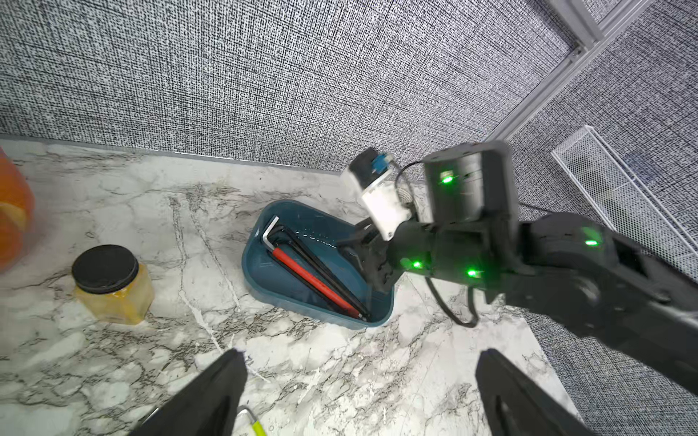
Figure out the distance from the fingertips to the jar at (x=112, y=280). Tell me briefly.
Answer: The gap from the gripper tips to the jar at (x=112, y=280) is around 10.1 inches.
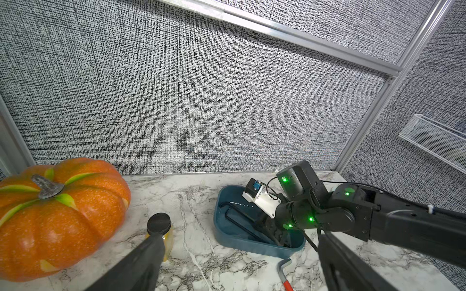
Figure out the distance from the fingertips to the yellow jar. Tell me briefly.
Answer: The gap from the gripper tips to the yellow jar is around 11.2 inches.
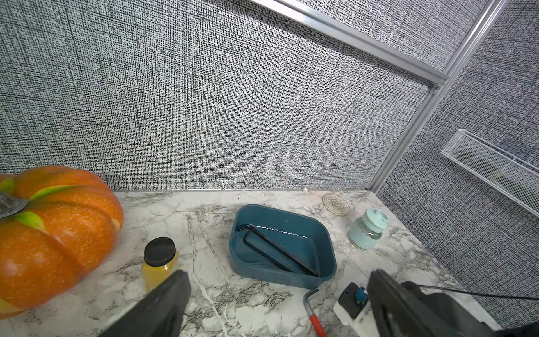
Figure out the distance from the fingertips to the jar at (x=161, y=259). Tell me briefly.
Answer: The gap from the gripper tips to the jar at (x=161, y=259) is around 10.6 inches.
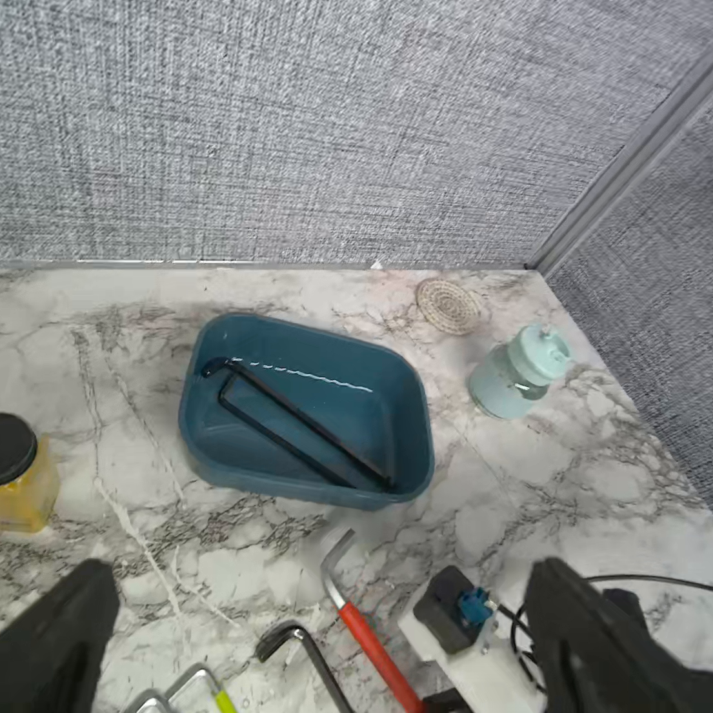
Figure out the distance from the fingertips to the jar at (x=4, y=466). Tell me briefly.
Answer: The gap from the gripper tips to the jar at (x=4, y=466) is around 10.1 inches.
